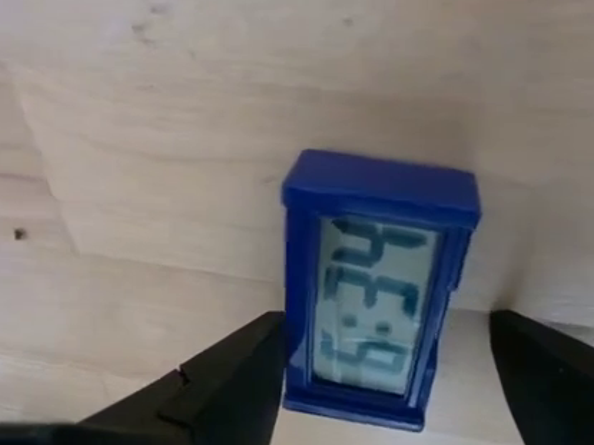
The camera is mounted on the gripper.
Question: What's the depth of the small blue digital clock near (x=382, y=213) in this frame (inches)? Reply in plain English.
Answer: The small blue digital clock near (x=382, y=213) lies at roughly 3.1 inches from the camera.

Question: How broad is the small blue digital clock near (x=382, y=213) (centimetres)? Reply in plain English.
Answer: The real width of the small blue digital clock near (x=382, y=213) is roughly 3.2 centimetres.

